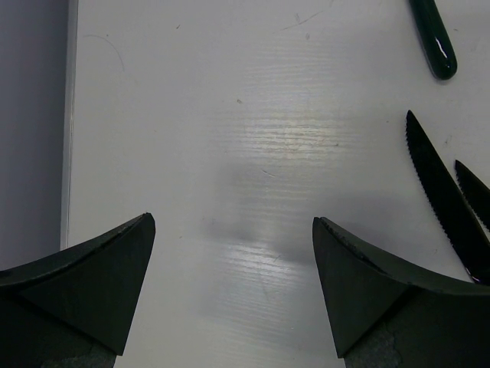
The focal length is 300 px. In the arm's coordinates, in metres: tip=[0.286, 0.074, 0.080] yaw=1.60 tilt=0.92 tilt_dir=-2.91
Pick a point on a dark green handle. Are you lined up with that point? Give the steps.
Dark green handle: pixel (438, 47)
Where the gripper would land if lowered straight down: (263, 211)
Gap right in the picture ≈ 0.110 m
Gap up in the picture ≈ 0.103 m
Picture right, in the arm's axes = (cos(yaw), sin(yaw)) = (cos(1.60), sin(1.60)) = (-0.029, 1.000)
Picture up, in the arm's axes = (-sin(yaw), cos(yaw)) = (-1.000, -0.029)
Move = gap right * picture right + gap up * picture up = 0.110 * (-0.029, 1.000) + 0.103 * (-1.000, -0.029) = (-0.106, 0.107) m
Goal = tip + move = (0.286, 0.074) + (-0.106, 0.107) = (0.180, 0.181) m
Distance to move = sqrt((-0.106)^2 + 0.107^2) = 0.151 m
Lined up (within 0.02 m)? 0.151 >= 0.02, so no
